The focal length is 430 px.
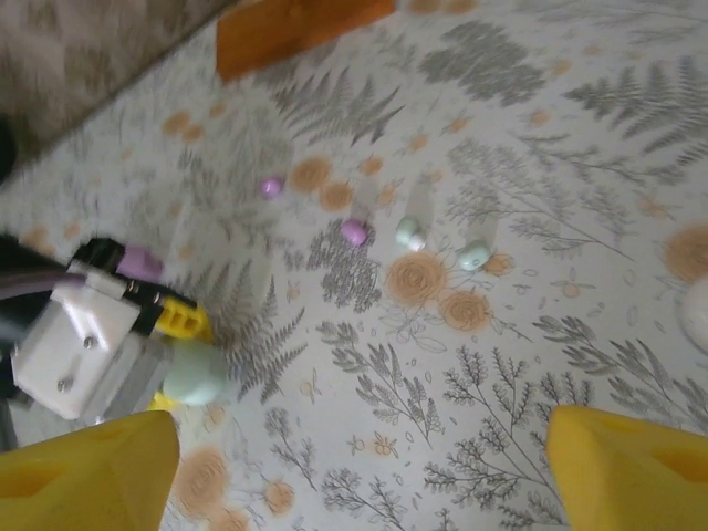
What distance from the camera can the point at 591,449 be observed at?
0.077 m

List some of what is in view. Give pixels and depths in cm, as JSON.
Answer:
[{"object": "counter", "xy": [575, 166], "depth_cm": 30.5}, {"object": "orange board", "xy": [298, 27], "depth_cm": 48.2}]

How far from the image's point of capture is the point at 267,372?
11.85 inches

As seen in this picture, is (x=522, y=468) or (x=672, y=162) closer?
(x=522, y=468)

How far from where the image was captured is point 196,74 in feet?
1.756

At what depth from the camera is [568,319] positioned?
255 mm

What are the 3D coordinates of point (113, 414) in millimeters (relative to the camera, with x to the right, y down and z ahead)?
(-105, 64, 184)

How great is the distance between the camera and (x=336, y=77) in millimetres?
441

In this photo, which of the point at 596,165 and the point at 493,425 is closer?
the point at 493,425

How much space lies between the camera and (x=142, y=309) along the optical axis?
195 mm

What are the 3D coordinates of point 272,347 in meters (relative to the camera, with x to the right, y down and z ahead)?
(-0.060, 0.059, 0.309)

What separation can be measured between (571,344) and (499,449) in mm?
73

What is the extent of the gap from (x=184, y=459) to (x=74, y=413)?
132 mm

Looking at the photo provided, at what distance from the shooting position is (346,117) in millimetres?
406

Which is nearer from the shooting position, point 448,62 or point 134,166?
point 448,62

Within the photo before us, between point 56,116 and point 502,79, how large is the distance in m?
0.609

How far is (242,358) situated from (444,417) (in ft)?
0.488

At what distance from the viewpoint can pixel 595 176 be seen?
29.6cm
